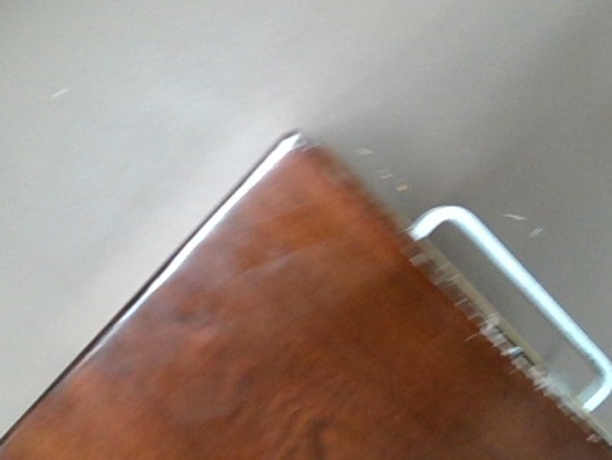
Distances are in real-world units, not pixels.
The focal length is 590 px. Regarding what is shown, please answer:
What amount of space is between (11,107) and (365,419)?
1.250 feet

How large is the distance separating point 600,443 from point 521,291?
0.698 ft

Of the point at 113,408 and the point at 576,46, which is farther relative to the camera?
the point at 576,46

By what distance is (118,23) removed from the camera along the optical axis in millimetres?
481

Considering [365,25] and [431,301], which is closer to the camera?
[431,301]

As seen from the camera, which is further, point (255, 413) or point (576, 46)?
point (576, 46)

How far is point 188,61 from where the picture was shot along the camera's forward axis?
1.596 ft

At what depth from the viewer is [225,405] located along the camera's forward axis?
304mm

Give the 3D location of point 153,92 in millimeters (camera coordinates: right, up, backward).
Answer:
(-124, 111, -488)

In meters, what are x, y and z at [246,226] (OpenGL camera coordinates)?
(-0.030, 0.001, -0.295)

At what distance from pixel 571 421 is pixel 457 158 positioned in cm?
25.0

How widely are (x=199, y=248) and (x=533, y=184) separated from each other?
33.0cm

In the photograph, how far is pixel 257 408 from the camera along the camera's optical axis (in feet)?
1.001

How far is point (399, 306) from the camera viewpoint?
303 mm

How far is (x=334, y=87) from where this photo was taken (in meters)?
0.494

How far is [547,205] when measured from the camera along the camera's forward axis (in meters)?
0.513

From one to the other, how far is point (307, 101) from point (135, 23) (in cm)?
15.0

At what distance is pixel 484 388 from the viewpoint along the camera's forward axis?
0.310 meters

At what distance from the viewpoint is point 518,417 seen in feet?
1.026

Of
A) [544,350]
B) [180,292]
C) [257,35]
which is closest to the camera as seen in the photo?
[180,292]

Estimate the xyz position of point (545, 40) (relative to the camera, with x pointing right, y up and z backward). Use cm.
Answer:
(19.4, 15.2, -49.7)

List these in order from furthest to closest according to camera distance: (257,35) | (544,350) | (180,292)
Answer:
(544,350) → (257,35) → (180,292)

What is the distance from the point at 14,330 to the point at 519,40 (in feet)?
1.613
